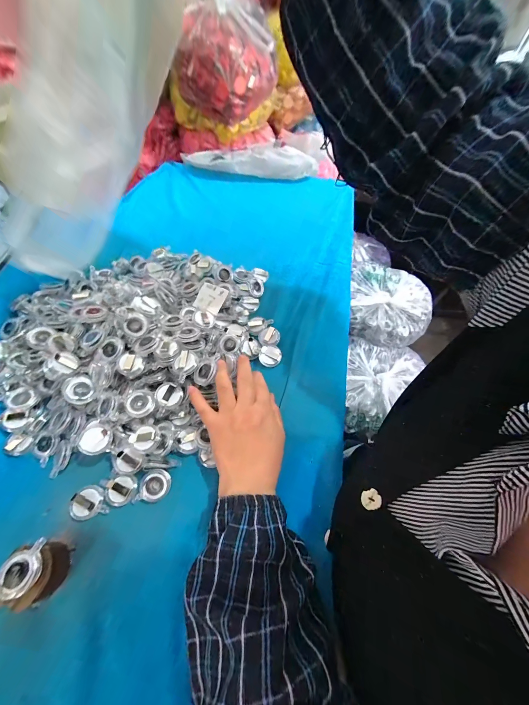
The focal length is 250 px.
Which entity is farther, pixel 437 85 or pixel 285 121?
pixel 285 121

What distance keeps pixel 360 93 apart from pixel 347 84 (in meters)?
0.01

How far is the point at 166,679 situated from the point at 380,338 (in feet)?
2.17

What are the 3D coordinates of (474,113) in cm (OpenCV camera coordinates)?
(14.4, -16.3, 16.8)

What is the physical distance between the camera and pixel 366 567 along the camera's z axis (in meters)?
0.24

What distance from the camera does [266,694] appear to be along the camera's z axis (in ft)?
0.47

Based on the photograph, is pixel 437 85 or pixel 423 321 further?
pixel 423 321

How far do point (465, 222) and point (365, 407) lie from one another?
0.47 metres

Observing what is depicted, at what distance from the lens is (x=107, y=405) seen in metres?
0.29

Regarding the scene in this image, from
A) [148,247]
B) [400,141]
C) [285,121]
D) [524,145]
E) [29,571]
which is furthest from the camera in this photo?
[285,121]

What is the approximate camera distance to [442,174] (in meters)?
0.18

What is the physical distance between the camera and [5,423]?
28.7 cm

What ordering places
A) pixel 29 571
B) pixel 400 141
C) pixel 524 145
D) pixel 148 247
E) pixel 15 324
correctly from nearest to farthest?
pixel 524 145, pixel 400 141, pixel 29 571, pixel 15 324, pixel 148 247

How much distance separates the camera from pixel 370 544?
0.25 metres

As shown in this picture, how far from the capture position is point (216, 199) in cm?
59.5

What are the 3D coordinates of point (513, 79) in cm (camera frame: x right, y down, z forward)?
(16.6, -18.2, 16.4)

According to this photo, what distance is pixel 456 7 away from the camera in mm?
157

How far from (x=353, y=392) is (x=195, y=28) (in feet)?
2.73

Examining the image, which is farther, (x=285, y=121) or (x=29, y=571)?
(x=285, y=121)

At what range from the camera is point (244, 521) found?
20.6 centimetres

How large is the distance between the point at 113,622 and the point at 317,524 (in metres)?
0.20

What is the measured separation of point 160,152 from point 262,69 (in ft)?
1.18

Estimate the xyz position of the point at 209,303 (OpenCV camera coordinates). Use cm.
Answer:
(-8.3, -7.3, 36.8)
